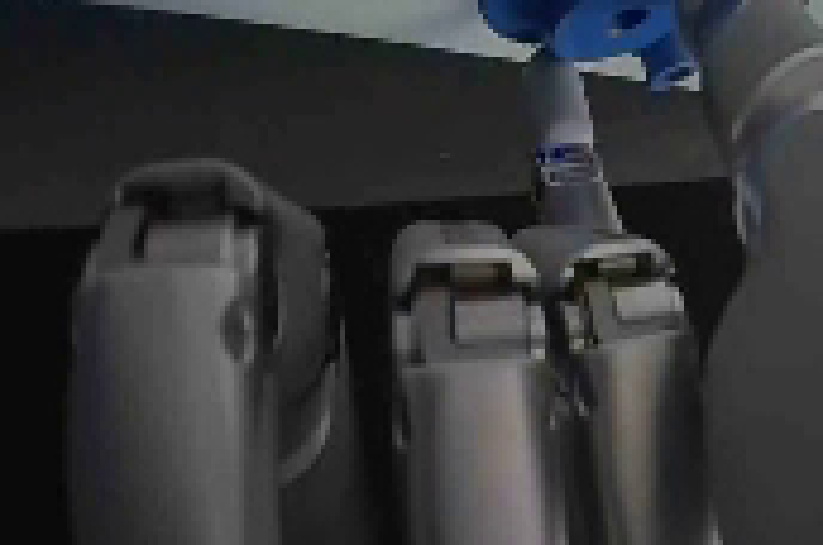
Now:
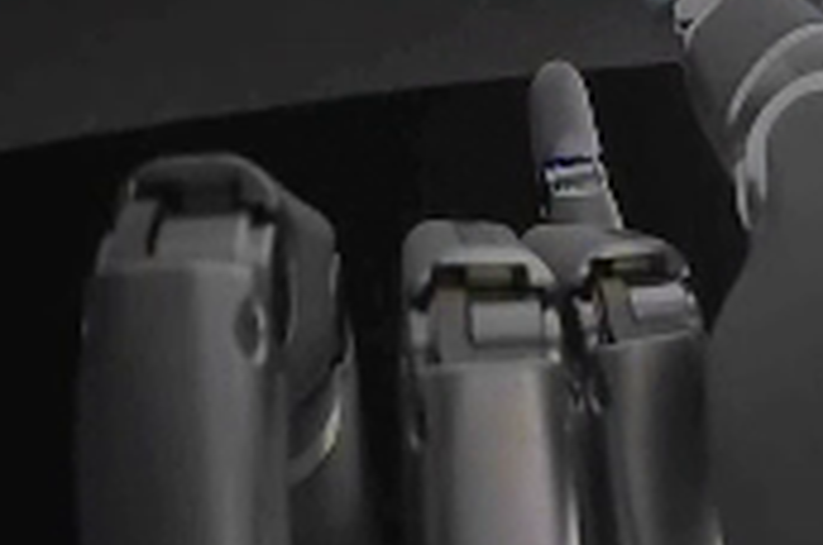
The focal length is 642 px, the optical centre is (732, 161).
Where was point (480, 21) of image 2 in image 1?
[457, 121]
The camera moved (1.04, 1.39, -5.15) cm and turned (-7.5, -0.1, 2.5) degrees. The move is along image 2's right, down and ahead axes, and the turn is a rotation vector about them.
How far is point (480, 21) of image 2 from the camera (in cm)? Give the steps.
Match in image 1: (457, 121)
Lens distortion: too large to triangulate
Depth ~ 27.4 cm
